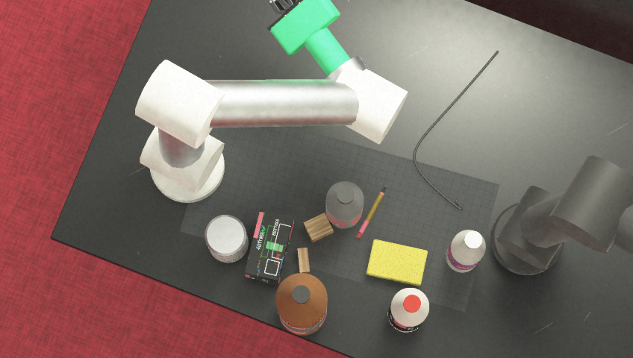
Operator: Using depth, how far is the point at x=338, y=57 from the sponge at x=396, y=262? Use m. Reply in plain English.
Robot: ~0.42 m
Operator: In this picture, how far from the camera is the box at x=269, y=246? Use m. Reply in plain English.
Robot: 3.08 m.
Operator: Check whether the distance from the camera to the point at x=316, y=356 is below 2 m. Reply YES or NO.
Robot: NO
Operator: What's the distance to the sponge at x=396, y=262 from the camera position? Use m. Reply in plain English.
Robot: Close to 3.12 m.
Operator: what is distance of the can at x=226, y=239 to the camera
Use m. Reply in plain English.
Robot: I'd estimate 3.04 m.
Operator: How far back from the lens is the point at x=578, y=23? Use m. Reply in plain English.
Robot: 3.39 m.
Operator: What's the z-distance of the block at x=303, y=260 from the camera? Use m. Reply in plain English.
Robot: I'd say 3.12 m.
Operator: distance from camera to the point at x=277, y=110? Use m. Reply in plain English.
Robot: I'd estimate 2.82 m.
